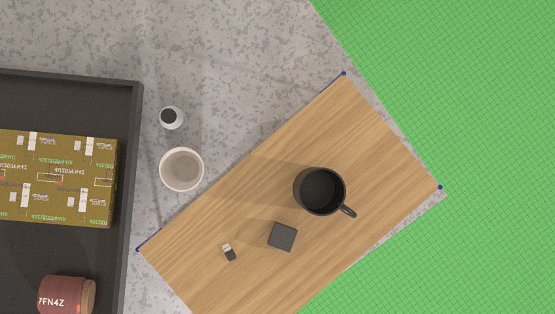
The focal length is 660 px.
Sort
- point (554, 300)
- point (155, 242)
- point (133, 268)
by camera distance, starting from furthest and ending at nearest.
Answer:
point (554, 300) > point (133, 268) > point (155, 242)

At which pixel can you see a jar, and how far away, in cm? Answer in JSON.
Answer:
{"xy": [66, 295], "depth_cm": 133.4}

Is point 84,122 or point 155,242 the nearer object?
point 155,242

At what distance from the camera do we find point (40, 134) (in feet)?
4.45

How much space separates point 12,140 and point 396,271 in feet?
4.62

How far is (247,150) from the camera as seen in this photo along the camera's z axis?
1439 millimetres

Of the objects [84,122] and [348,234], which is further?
[84,122]

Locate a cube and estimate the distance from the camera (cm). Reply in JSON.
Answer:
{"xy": [282, 237], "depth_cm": 108.2}

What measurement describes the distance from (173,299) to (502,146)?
1.39 m

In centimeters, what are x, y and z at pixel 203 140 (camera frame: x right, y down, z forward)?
(-16.1, -3.6, 143.4)

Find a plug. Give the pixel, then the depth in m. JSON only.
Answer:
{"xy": [229, 252], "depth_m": 1.107}

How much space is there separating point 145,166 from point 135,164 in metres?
0.03

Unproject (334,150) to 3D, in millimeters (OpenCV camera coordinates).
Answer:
(97, -12, 1126)

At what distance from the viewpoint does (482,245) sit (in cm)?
231.0

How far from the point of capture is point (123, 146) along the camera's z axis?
1422mm

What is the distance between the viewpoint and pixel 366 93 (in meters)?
1.45

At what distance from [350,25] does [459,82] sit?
1.416 feet

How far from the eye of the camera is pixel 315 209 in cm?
111.1

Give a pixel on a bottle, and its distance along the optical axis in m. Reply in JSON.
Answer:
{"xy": [173, 118], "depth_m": 1.287}

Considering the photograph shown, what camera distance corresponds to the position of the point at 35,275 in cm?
141.0

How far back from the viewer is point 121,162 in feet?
4.66
